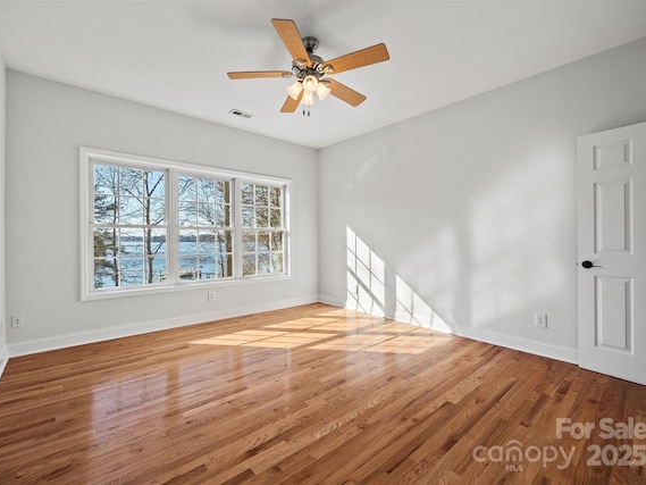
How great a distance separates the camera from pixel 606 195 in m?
2.80

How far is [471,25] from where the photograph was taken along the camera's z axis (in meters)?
2.52

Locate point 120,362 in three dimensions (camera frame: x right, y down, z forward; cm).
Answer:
(-192, 114, 290)

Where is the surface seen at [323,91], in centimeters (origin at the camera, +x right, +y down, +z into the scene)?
(-1, -130, 272)

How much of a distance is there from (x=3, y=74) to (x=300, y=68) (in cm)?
287

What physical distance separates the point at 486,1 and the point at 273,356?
3399 mm

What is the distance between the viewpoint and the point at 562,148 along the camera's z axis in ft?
10.2

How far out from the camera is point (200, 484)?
148cm

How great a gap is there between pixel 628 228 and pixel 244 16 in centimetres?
350

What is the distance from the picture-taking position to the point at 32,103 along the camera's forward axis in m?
3.10

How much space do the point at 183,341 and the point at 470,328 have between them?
3.32 metres

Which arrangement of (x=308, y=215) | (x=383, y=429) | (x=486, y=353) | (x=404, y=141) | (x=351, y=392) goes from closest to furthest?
(x=383, y=429), (x=351, y=392), (x=486, y=353), (x=404, y=141), (x=308, y=215)

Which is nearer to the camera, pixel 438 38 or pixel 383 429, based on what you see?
pixel 383 429

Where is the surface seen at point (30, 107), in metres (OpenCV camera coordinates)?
(-2.99, -1.37, 3.09)

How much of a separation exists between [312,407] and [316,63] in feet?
8.56

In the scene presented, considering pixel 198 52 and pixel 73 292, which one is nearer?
pixel 198 52

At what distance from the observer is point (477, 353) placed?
3.25 meters

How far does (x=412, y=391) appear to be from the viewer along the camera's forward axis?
8.02 ft

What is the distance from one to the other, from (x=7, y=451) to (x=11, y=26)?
3.05m

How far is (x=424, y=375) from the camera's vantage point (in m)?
2.73

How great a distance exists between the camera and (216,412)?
210 centimetres

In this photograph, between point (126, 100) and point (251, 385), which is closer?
point (251, 385)

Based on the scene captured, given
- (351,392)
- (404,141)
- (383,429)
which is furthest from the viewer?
(404,141)
